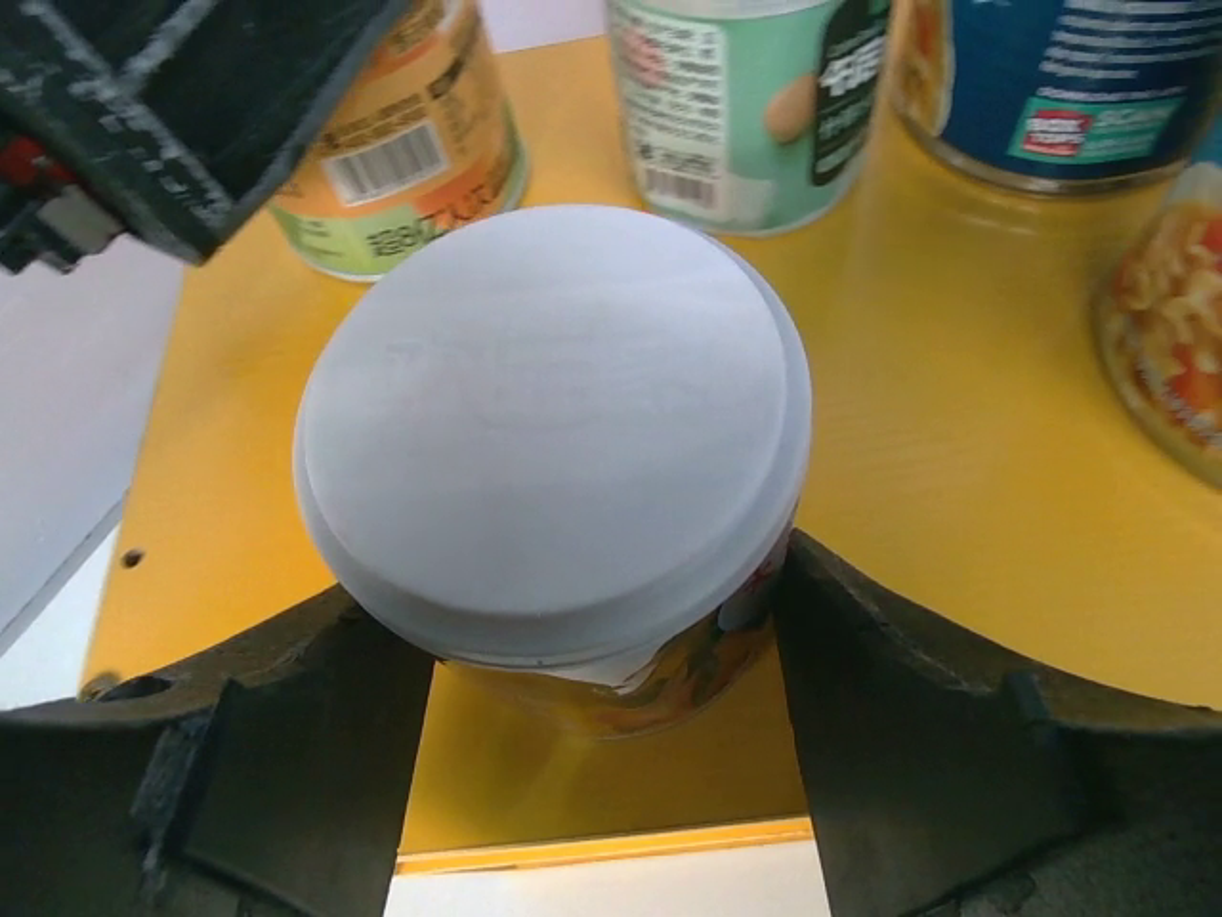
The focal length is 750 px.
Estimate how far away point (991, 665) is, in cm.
8.1
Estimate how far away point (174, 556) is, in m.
0.172
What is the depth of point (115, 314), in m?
0.600
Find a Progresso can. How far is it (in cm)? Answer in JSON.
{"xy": [417, 157], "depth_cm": 17.5}
